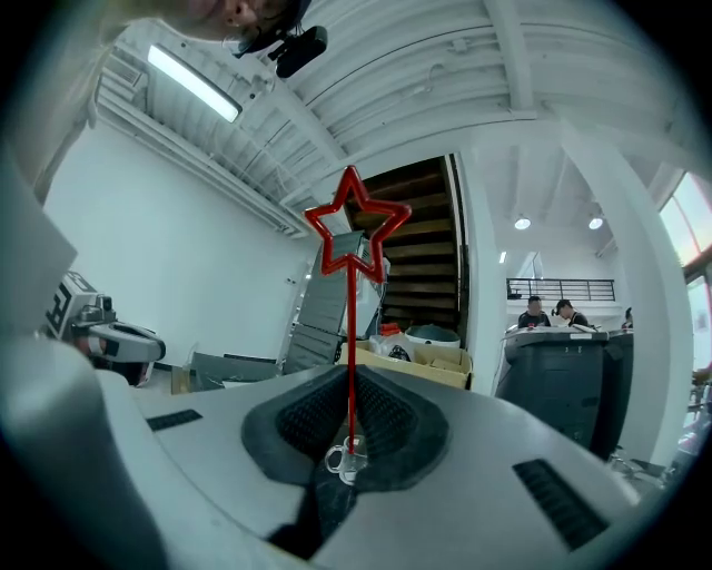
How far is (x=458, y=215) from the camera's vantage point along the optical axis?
185.5 cm

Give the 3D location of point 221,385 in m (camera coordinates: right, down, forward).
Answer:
(-0.522, 0.401, 0.497)

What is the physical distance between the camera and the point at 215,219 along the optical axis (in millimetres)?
1973

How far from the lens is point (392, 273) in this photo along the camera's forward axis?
7.693 ft

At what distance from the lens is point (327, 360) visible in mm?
1094

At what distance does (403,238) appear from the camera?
1989 mm

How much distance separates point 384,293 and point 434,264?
92.3cm

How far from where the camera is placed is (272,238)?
273.5 cm

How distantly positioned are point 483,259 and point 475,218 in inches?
10.60

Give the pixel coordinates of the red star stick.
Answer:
[353, 335]

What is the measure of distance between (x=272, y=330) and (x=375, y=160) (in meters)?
2.891

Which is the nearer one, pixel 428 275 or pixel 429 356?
pixel 429 356

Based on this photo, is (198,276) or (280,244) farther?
(280,244)

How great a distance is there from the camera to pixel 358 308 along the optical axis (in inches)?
47.52

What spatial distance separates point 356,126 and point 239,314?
2.863m

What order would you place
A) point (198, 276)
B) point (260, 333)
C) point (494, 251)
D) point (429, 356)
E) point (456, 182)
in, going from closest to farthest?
point (494, 251) < point (429, 356) < point (456, 182) < point (198, 276) < point (260, 333)

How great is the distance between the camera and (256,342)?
2.487 m

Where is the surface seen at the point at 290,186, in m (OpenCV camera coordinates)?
(-0.938, -1.412, 2.179)

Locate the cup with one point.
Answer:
(346, 460)
